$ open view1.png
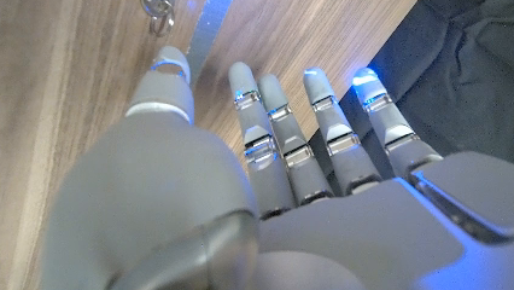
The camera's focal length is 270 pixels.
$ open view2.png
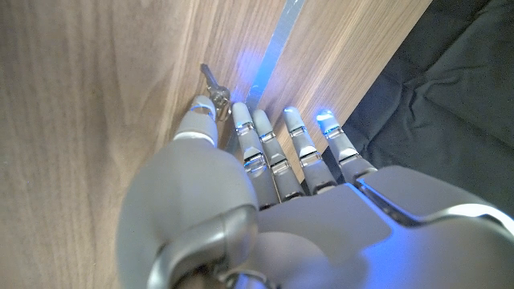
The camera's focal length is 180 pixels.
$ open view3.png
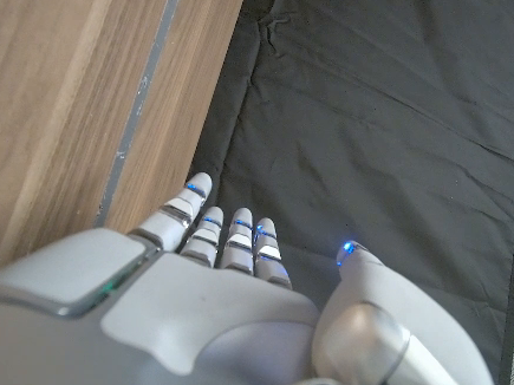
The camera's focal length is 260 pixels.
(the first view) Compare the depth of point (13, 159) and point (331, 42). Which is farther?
Point (331, 42)
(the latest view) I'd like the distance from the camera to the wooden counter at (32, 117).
145 mm
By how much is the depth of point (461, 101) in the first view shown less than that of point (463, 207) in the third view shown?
242 mm
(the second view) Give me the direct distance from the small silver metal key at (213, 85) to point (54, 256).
198 mm
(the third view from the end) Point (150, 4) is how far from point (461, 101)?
366 mm
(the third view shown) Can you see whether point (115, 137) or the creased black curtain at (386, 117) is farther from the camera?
The creased black curtain at (386, 117)
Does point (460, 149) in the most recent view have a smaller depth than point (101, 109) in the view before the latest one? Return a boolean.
False
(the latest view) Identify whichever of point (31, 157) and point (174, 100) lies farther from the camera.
Point (174, 100)
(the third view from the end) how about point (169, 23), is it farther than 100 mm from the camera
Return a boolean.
True
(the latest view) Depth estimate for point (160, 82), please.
280 mm
